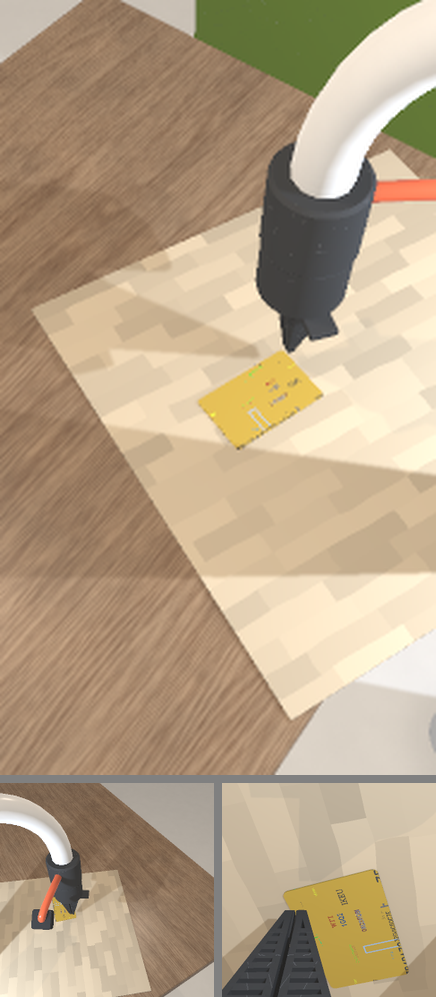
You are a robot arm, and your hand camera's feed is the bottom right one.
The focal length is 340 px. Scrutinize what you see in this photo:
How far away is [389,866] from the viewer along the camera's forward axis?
0.173m

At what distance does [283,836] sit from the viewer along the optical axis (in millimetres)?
167

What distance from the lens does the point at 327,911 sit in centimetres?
19.2

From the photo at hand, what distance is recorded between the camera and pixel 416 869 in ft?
0.568

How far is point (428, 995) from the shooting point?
0.767ft

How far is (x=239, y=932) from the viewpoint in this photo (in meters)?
0.207

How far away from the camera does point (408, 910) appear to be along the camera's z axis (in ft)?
0.622

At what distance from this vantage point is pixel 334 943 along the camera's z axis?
0.207m
